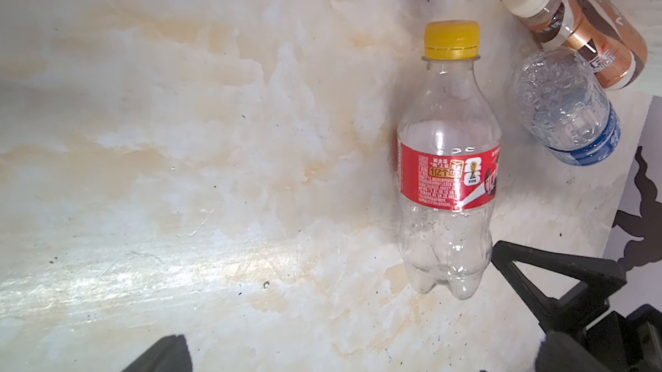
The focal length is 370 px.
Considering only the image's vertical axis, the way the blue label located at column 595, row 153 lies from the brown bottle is down.
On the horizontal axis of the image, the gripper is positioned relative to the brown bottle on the left.
